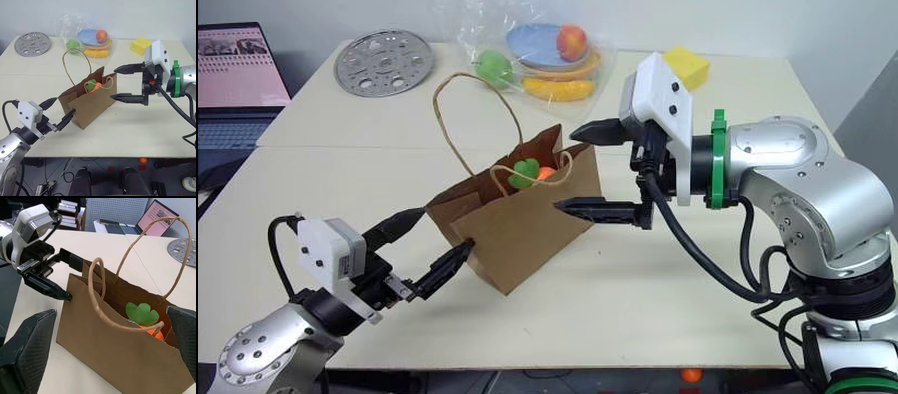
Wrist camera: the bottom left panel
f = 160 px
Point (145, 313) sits 25.5 centimetres from the camera.
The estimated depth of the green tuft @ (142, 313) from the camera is 25.6 centimetres.
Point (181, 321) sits 8.5 centimetres from the camera.
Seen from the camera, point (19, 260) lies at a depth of 24.3 centimetres.
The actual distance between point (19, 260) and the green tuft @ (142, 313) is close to 20.8 centimetres.
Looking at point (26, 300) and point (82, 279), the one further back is point (26, 300).
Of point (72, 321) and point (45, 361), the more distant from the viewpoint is point (72, 321).
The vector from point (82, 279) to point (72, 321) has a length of 7.7 centimetres.
